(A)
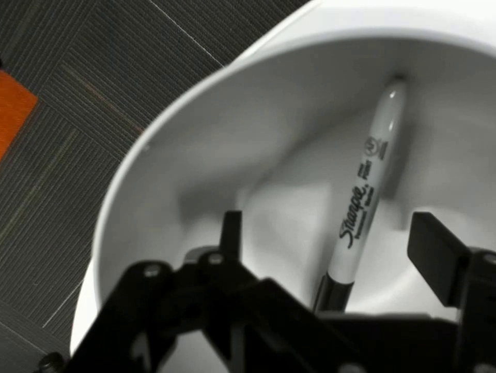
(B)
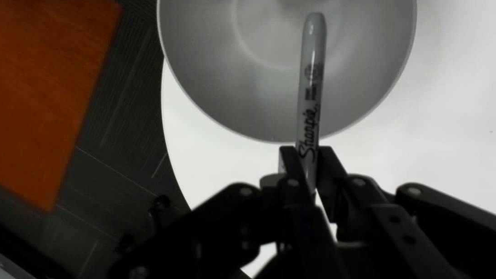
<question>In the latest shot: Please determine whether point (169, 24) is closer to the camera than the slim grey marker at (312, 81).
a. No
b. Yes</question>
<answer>a.</answer>
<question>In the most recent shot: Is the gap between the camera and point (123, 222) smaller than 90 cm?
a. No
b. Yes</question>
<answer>a.</answer>
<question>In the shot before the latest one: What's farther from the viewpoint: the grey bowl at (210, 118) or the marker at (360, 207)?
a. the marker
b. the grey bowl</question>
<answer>a.</answer>
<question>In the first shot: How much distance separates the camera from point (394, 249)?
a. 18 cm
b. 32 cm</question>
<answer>a.</answer>
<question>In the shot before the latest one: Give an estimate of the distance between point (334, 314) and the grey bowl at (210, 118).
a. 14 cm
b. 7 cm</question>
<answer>b.</answer>
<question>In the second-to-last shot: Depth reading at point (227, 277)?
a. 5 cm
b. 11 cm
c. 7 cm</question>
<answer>b.</answer>
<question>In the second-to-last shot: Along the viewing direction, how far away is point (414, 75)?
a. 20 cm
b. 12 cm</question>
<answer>b.</answer>
